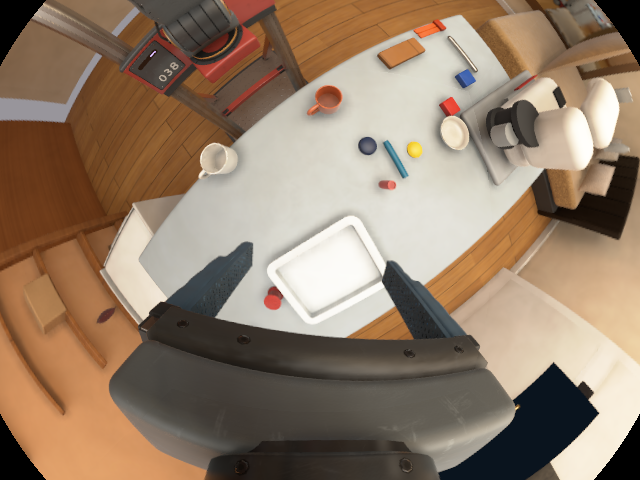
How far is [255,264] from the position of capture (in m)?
0.640

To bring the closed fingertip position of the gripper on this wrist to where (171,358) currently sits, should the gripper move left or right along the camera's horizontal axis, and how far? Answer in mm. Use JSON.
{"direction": "left", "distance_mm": 43}

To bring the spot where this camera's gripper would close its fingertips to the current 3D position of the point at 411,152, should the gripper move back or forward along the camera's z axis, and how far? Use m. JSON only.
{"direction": "forward", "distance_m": 0.334}

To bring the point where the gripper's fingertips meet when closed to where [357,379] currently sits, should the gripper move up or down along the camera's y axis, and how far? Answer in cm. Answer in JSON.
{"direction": "down", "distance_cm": 2.0}

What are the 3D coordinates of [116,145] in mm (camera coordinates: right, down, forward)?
(-1781, -827, 1200)

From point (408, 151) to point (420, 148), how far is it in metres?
0.038

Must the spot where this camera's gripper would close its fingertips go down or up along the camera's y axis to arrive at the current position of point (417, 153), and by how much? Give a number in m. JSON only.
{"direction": "up", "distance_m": 0.263}

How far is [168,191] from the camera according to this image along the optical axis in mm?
1325

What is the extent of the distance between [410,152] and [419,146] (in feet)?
0.111

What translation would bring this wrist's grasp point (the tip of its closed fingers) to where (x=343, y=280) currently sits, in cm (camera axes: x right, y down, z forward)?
(7.1, 9.9, 44.1)

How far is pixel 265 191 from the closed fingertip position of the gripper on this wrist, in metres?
0.434

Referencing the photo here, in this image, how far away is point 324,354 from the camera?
0.214 ft

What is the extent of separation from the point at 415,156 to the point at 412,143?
0.124 ft

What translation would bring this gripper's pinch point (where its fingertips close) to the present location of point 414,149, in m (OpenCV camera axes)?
(0.262, -0.273, 0.326)

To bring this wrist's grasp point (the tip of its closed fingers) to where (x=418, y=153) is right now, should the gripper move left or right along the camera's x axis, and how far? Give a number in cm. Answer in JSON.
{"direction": "right", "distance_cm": 27.6}

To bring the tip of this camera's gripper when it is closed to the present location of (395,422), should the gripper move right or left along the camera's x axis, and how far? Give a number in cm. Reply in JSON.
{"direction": "right", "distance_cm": 2.0}

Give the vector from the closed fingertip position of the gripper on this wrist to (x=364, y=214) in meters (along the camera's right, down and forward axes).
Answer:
(0.124, -0.093, 0.392)

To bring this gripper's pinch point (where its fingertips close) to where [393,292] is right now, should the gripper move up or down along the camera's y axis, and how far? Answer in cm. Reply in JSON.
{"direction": "down", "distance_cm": 2.3}

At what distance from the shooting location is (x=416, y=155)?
0.543 meters

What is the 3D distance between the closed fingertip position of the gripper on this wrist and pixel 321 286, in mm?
462
